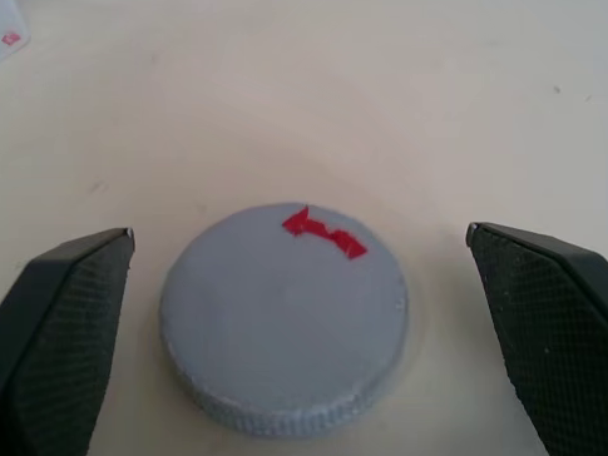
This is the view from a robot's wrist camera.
Is the small round flat grey lid located at [285, 313] nearer than 40 millimetres to the camera or not?
[A] Yes
[B] No
B
Quick check: how far is the point at [314, 401] from the small round flat grey lid located at [285, 313] in mm? No need to be exact.
16 millimetres
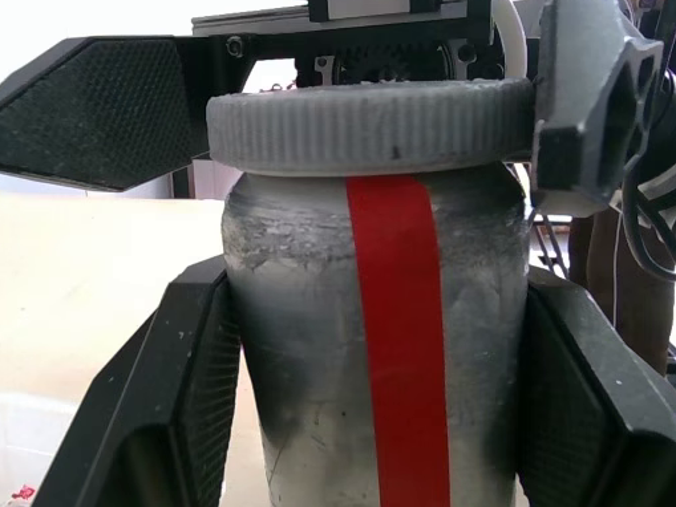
Is the jar located at [365, 369] nearer than 51 millimetres to the camera or not?
[A] No
[B] Yes
A
Quick check: how far is the jar located at [365, 369] from the point at [368, 485] in mm? No need to be exact.
19 millimetres
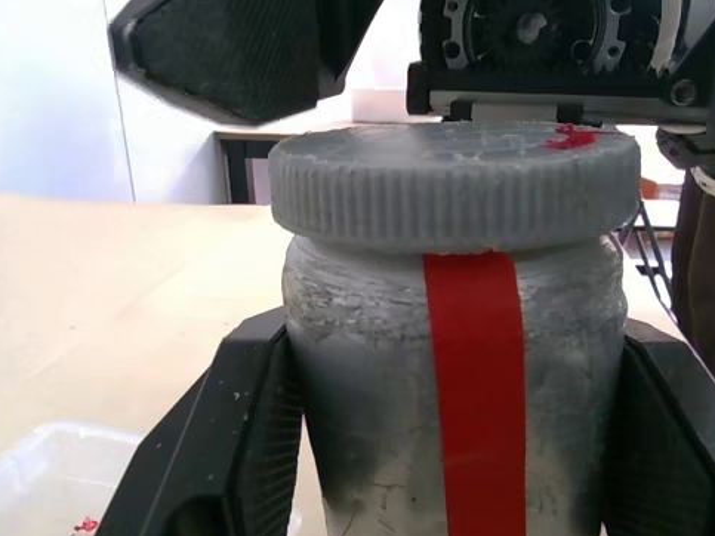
Is the lid located at [456, 185] nearer than 40 millimetres to the camera or not?
[A] Yes
[B] No
B
Quick check: how far is the lid located at [456, 185] from the jar located at [456, 419] in mm? No need to be exact.
27 millimetres
